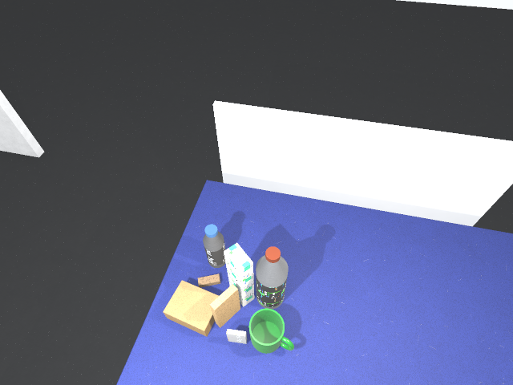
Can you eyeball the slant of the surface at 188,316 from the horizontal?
0 degrees
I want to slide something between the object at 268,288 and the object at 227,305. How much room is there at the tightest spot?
5 centimetres
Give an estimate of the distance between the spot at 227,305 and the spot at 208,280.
13 centimetres
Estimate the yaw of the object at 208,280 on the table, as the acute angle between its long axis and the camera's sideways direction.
12 degrees
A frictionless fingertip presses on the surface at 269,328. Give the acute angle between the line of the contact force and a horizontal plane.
90 degrees
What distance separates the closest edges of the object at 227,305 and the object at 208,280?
7 centimetres
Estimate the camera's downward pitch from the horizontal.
51 degrees
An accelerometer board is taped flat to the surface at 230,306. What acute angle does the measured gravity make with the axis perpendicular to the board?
90 degrees
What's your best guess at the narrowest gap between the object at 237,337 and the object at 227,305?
3 centimetres
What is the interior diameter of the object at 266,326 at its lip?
7 centimetres
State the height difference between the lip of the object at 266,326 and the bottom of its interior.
7 centimetres
